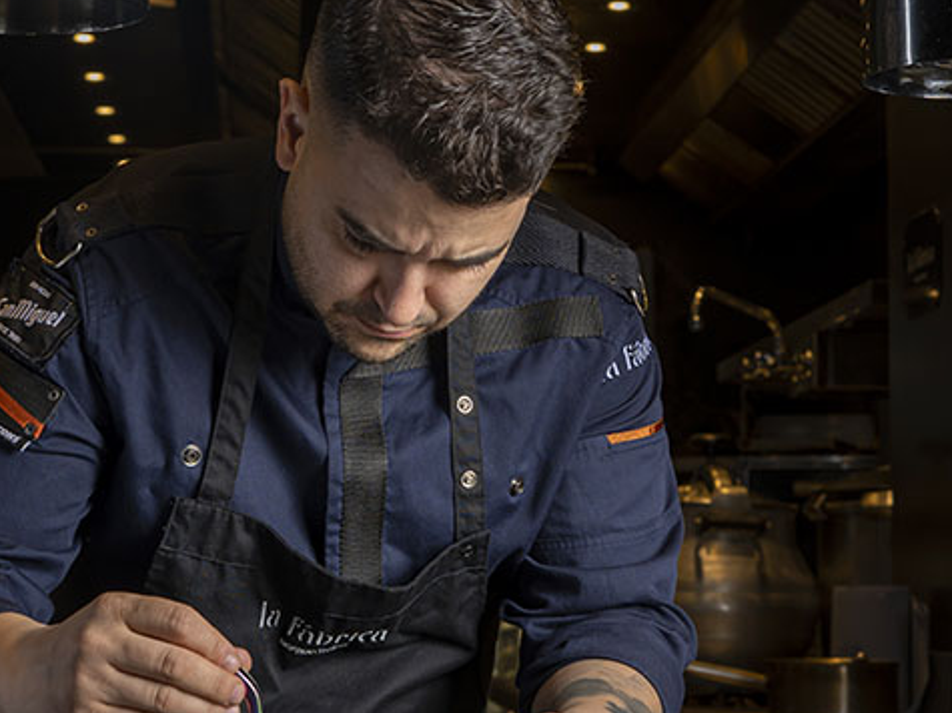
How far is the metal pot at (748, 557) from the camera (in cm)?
337.3
